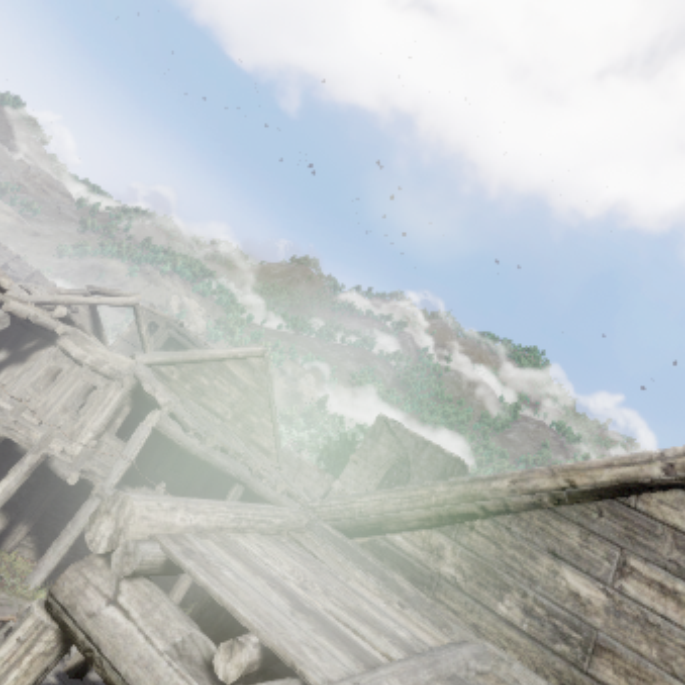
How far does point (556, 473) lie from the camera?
6.25 m

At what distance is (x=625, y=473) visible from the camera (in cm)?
597

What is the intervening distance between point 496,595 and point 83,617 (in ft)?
11.4

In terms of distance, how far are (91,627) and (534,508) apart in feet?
12.7

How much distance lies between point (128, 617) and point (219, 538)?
3.65ft

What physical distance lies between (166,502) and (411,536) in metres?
2.59

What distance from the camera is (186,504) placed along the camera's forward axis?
5.60 meters

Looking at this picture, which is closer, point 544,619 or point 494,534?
point 544,619

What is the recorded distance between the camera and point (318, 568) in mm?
6116

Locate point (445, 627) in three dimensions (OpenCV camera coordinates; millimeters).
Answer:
(936, 2458, 5925)

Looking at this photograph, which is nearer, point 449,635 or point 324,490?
point 449,635

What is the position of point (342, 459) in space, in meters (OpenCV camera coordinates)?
(0.25, 8.04, 46.91)

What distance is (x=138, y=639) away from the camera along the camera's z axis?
4.58m

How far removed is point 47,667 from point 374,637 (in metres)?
2.30

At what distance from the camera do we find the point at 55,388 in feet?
73.4

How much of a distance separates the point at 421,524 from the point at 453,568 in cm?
53

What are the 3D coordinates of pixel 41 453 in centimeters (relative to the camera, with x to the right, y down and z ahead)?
(-727, 262, 1698)

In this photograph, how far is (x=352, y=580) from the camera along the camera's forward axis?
6.22 metres

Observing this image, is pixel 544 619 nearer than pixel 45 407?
Yes

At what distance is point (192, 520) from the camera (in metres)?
5.56

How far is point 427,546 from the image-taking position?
6676 millimetres

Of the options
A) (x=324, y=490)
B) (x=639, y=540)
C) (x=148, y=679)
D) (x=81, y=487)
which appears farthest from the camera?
(x=324, y=490)

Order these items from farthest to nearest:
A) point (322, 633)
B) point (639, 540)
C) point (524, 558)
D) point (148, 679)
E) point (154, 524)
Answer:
point (524, 558), point (639, 540), point (154, 524), point (322, 633), point (148, 679)
